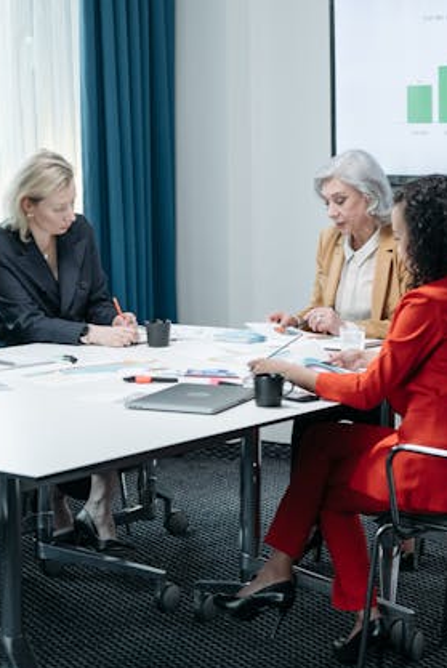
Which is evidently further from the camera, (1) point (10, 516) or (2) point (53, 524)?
(2) point (53, 524)

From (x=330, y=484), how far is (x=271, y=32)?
278 cm

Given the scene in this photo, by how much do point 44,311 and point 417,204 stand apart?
161 cm

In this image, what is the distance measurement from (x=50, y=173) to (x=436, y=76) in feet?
5.42

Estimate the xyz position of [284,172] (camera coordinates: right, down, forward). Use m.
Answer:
(0.26, -0.68, 5.92)

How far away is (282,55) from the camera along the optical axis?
19.2ft

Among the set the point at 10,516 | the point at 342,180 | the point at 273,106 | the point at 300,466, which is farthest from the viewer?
the point at 273,106

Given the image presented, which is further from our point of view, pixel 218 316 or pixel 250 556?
pixel 218 316

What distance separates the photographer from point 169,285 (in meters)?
6.07

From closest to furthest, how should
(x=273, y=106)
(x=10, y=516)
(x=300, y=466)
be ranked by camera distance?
(x=10, y=516), (x=300, y=466), (x=273, y=106)

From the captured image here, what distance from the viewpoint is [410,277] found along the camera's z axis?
3.42 metres

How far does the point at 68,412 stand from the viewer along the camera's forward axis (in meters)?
3.35

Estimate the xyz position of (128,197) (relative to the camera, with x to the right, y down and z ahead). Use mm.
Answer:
(-394, -566, 5834)

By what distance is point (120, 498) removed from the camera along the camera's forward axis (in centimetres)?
521

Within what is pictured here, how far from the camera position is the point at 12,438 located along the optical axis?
121 inches

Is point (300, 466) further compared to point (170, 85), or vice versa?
point (170, 85)

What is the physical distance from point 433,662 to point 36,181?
1.95m

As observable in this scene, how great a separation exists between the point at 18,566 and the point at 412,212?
1.25m

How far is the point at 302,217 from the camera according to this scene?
5879 mm

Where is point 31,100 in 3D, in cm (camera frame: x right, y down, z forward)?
(-76, -92, 551)

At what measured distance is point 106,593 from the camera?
13.7ft

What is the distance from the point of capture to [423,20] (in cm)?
530

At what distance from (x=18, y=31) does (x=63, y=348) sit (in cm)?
166
